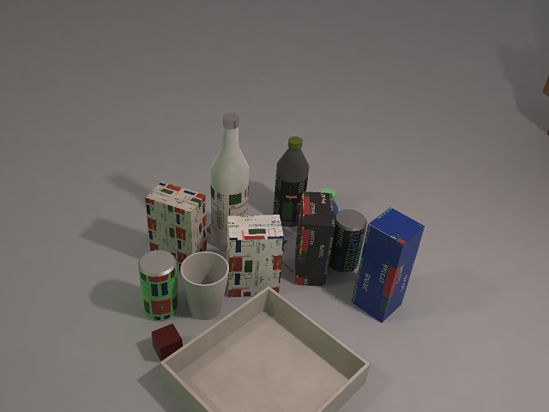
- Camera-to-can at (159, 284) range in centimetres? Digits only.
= 97.9
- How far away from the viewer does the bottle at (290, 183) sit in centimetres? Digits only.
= 119.7
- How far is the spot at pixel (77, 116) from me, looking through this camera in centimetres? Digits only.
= 159.1
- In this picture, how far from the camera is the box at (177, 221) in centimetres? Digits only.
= 105.0
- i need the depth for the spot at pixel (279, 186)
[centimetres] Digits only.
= 121.8
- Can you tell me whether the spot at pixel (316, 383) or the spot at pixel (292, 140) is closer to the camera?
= spot at pixel (316, 383)
